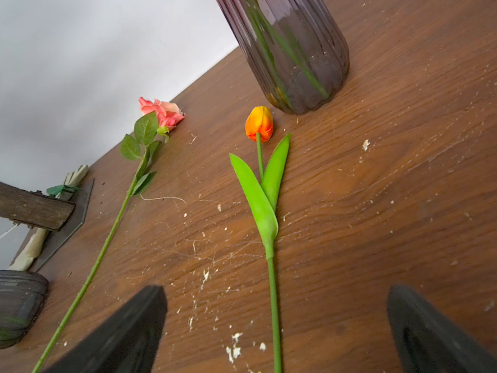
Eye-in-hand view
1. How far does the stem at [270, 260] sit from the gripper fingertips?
approximately 11.0 cm
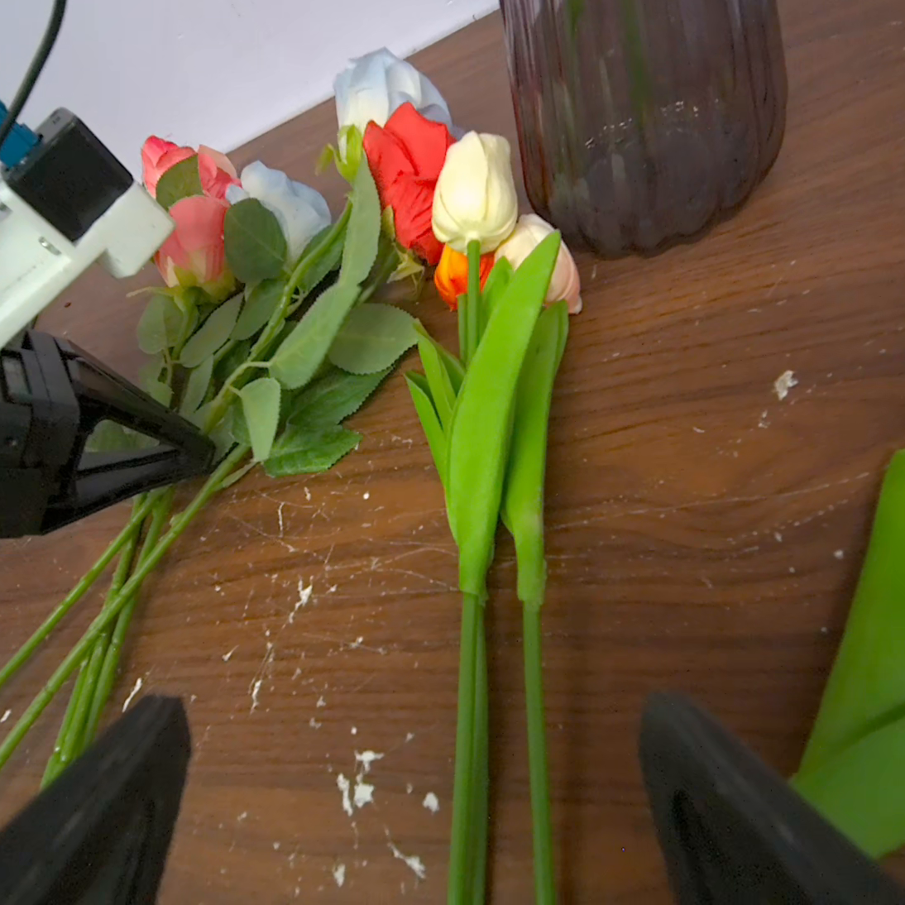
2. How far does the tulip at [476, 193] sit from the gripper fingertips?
approximately 18.3 cm
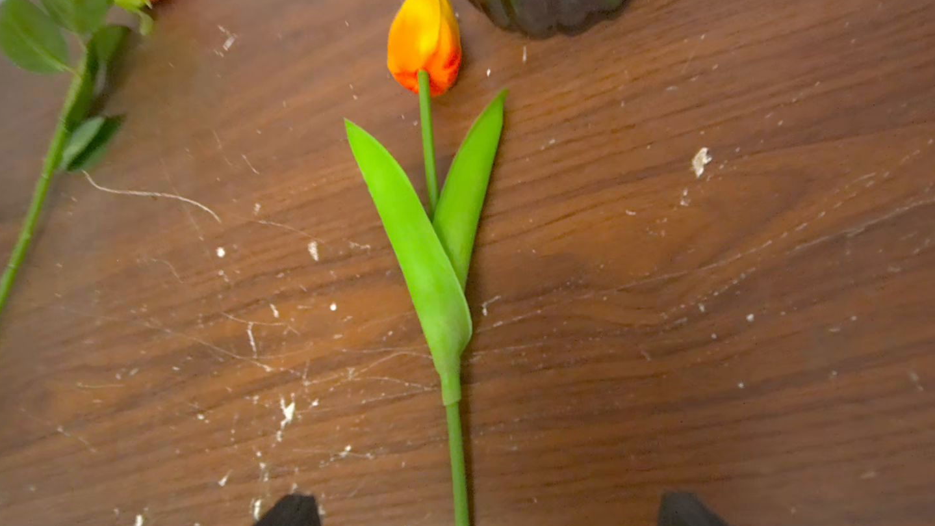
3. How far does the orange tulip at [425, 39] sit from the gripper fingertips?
approximately 18.1 cm
